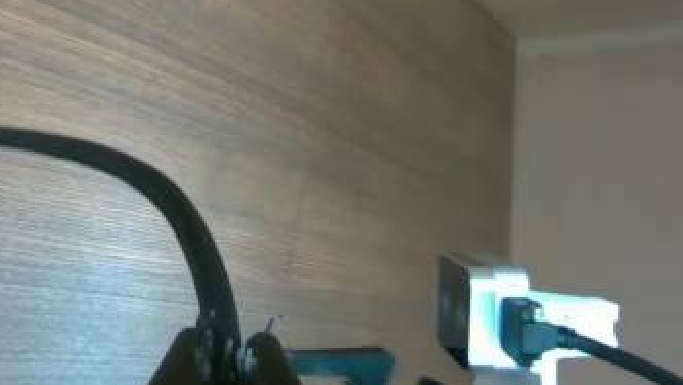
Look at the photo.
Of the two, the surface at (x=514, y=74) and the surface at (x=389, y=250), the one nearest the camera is the surface at (x=389, y=250).
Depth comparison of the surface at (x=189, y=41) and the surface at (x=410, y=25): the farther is the surface at (x=410, y=25).
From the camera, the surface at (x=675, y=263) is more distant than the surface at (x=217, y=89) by 0.36 m.
